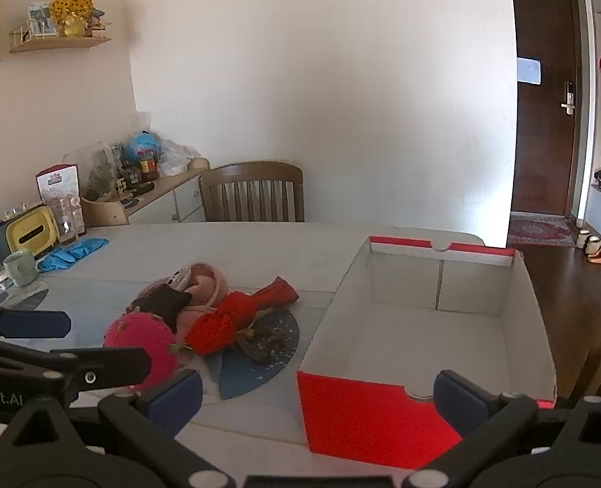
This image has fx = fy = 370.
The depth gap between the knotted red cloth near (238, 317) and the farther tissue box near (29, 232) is 384 millimetres.
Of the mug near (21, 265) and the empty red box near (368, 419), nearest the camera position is the empty red box.
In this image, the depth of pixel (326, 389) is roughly 279 millimetres.
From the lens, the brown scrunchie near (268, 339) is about 483 millimetres away.
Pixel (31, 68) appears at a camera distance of 966 millimetres.
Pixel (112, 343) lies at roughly 398 millimetres from the camera.
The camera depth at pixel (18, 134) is 963 millimetres.
